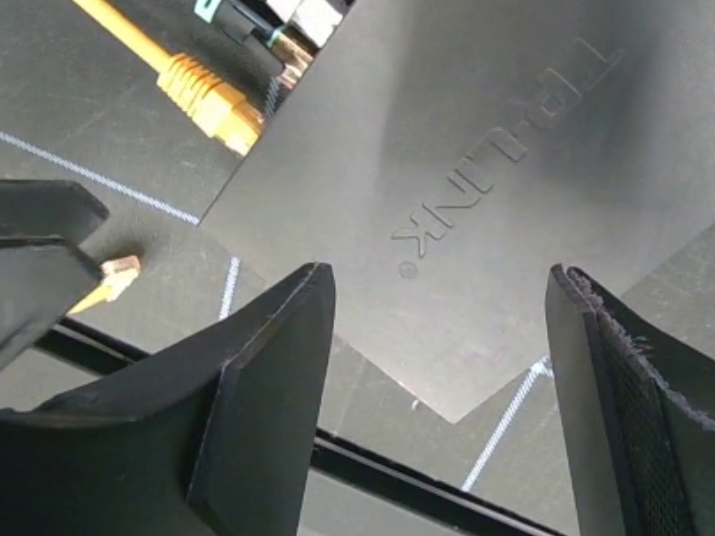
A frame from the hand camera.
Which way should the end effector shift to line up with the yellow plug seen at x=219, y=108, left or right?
Left.
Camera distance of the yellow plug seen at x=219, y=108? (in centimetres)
About 19.1 cm.
